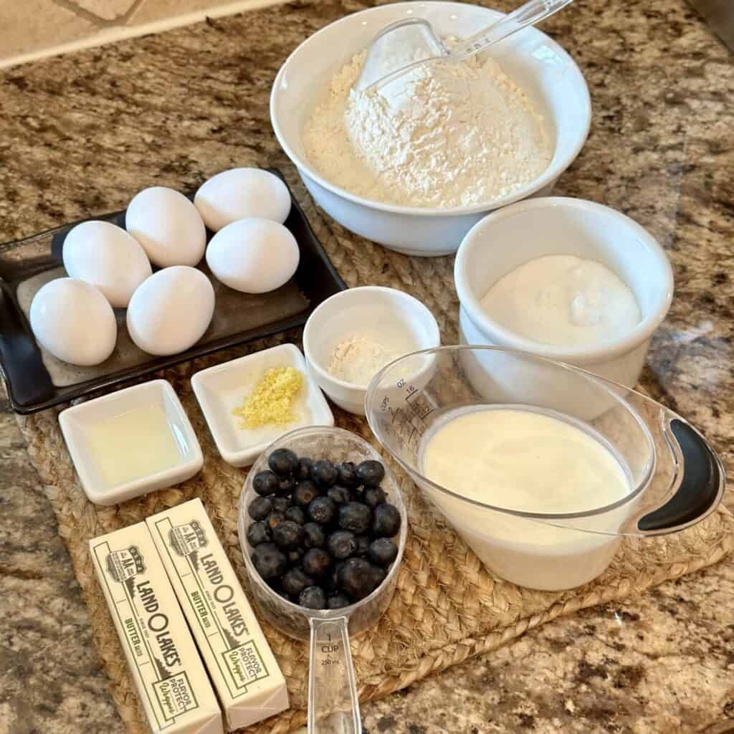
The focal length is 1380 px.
At what distance from the camera does the plastic measuring cup at pixel [574, 401] appear? (Unit: cm)

Roughly 70.5 centimetres.

Which is nearer in depth, the small white square dish at pixel [130, 442] or the surface at [584, 18]?

The small white square dish at pixel [130, 442].

Distance of the pile of blueberries from the lens? (Unit: cm)

Roughly 68.0 centimetres.

Quick sanity check: the butter wrapper at pixel [218, 616] more than 27 centimetres out from the camera?

Yes.

Need the closer of the white egg at pixel [242, 197] and the surface at [256, 565] to the camera.

The surface at [256, 565].

